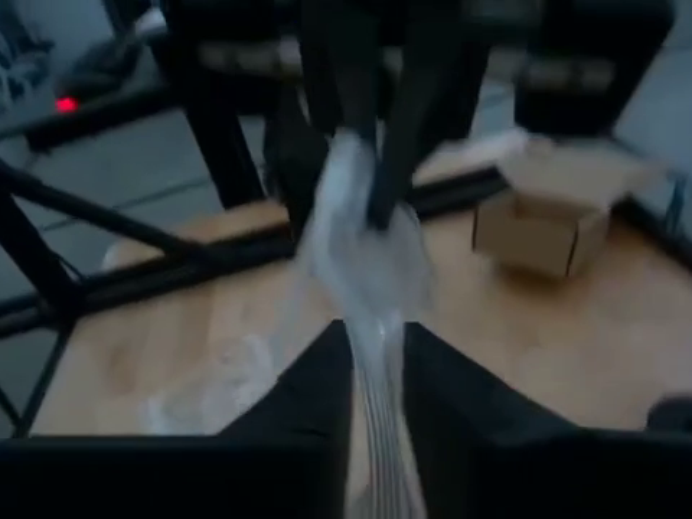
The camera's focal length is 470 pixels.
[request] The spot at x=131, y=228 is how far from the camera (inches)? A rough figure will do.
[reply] 23 in
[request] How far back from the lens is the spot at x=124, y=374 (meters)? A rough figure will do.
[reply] 0.53 m
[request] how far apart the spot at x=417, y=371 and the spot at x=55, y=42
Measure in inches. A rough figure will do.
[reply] 213 in
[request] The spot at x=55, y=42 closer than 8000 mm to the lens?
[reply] Yes
